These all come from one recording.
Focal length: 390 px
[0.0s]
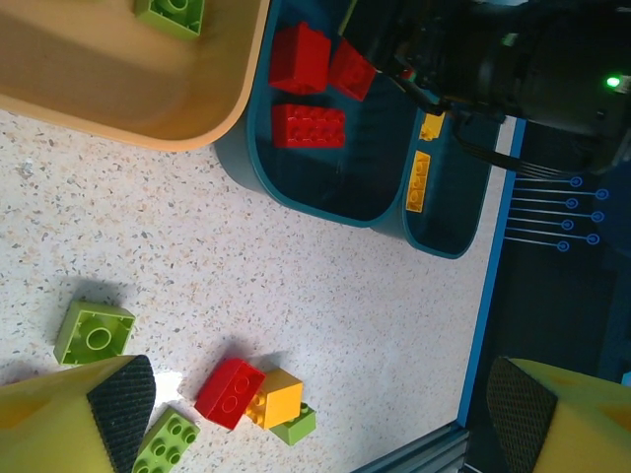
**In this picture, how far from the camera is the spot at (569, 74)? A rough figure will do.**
approximately 18 cm

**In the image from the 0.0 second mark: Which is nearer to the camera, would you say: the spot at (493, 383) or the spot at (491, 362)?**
the spot at (493, 383)

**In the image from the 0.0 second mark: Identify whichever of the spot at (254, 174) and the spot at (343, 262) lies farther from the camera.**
the spot at (343, 262)

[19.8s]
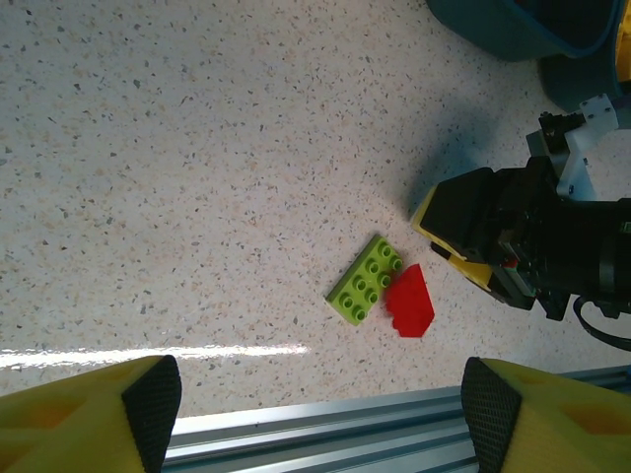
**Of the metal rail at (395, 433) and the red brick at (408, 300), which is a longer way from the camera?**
the metal rail

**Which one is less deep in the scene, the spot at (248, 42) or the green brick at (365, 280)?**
the spot at (248, 42)

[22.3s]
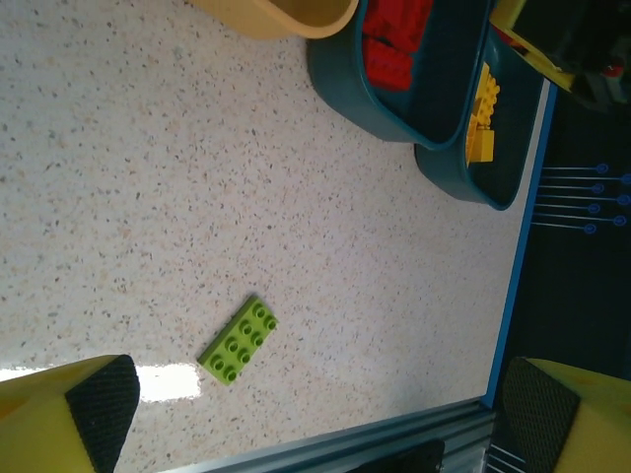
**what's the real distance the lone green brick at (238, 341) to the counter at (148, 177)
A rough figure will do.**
approximately 13 cm

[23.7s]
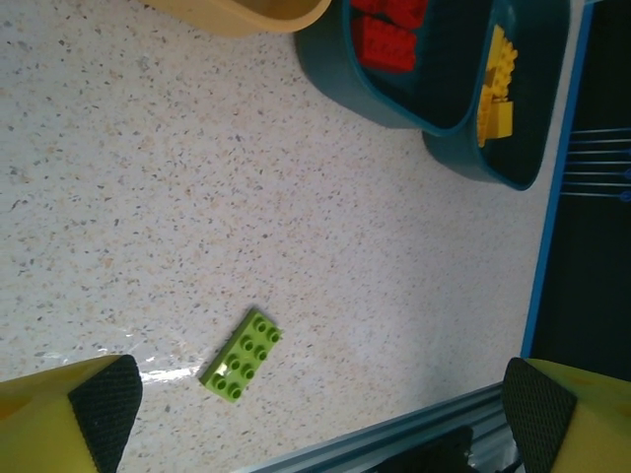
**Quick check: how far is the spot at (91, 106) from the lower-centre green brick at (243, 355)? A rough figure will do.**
approximately 19 cm

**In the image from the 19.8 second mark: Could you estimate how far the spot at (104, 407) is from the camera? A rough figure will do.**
approximately 6 cm

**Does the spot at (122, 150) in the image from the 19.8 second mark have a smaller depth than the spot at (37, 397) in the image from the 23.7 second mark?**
no

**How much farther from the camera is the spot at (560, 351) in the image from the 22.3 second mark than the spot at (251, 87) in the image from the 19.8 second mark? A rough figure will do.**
44 cm

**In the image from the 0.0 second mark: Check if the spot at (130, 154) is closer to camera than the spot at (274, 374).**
yes

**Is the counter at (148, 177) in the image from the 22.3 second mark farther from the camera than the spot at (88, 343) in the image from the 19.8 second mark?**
yes

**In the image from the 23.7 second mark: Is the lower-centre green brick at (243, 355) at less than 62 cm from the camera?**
yes

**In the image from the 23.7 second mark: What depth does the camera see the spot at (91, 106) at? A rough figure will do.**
approximately 21 cm

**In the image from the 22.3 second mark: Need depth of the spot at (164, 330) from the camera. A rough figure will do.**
approximately 26 cm

